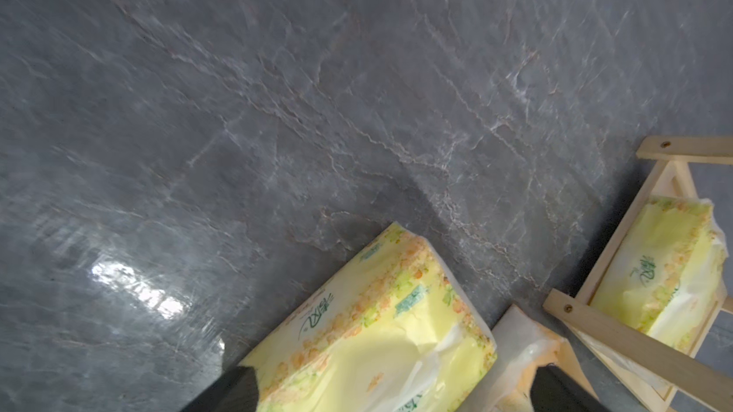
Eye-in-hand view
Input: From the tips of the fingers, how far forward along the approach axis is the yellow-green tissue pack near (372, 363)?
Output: 0.033 metres or so.
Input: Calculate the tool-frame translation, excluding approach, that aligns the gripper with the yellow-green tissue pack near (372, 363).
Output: Shift 0.008 metres to the left and 0.034 metres down.
